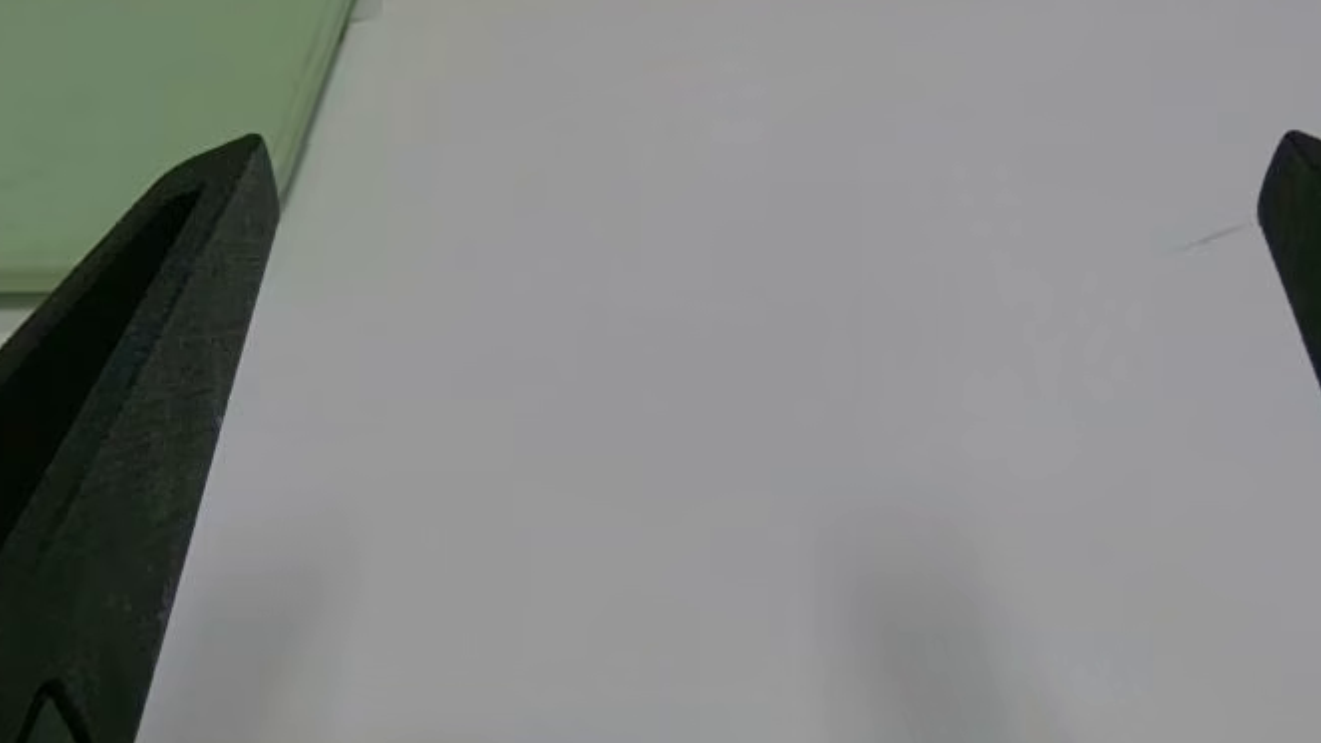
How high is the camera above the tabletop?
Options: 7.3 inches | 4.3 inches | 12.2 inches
7.3 inches
